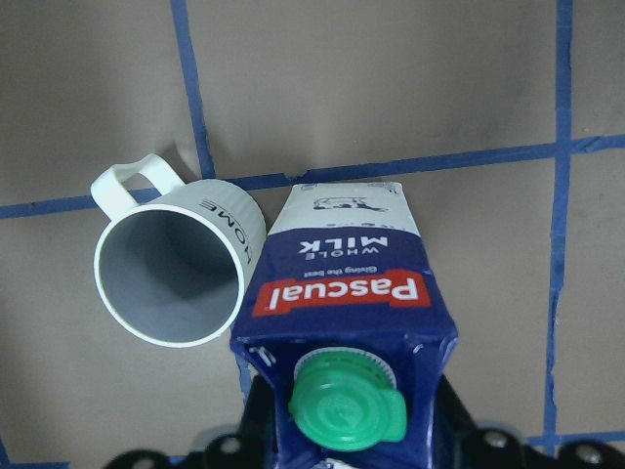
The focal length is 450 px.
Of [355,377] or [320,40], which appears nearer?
[355,377]

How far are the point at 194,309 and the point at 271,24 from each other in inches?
7.55

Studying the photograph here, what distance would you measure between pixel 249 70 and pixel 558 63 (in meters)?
0.201

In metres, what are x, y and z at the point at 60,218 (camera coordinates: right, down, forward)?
(-0.196, -0.010, 0.342)

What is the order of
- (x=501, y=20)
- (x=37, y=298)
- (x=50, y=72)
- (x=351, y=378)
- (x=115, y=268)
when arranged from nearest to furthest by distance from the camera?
(x=351, y=378), (x=115, y=268), (x=501, y=20), (x=50, y=72), (x=37, y=298)

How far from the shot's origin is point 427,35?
29.0 cm

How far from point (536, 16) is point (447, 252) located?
16.4 cm

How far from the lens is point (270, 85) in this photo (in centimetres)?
30.5

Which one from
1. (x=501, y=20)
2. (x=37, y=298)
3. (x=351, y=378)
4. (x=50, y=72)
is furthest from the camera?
(x=37, y=298)

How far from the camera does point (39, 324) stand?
0.371 m

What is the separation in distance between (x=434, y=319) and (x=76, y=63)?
301 millimetres

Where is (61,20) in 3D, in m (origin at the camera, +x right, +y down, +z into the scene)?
(-0.172, -0.142, 0.301)

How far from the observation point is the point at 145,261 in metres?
0.293

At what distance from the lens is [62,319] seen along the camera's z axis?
1.206ft

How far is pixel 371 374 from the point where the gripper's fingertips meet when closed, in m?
0.039

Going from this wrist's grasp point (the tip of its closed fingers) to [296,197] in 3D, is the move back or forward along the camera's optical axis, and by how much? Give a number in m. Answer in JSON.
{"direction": "forward", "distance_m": 0.106}

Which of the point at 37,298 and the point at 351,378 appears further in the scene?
the point at 37,298

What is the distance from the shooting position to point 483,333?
349 millimetres

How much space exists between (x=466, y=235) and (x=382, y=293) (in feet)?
0.664

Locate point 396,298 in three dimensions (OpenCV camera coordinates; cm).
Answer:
(2.5, 2.1, 14.2)

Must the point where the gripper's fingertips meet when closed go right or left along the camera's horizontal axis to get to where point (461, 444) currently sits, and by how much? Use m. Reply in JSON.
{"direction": "right", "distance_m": 0.024}

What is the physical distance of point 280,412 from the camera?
0.128 m

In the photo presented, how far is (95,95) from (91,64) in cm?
2.0

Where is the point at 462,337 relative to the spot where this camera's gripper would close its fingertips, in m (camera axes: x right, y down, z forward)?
(0.101, 0.022, 0.191)

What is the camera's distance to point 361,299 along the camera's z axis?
14.2 centimetres

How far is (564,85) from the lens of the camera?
294 mm
